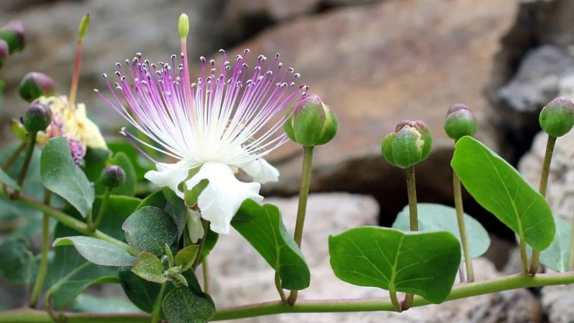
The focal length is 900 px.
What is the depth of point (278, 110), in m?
0.255
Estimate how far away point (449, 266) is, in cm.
23.8
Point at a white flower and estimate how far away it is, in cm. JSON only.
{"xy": [208, 126], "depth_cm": 25.9}
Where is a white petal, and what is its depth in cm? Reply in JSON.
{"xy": [221, 194], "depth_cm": 23.7}
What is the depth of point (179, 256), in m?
0.243
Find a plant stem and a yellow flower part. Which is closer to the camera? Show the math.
Plant stem: at (302, 206), depth ≈ 24.9 cm
Yellow flower part: at (71, 123), depth ≈ 31.4 cm
Comparison: 24.9 < 31.4
Closer: plant stem
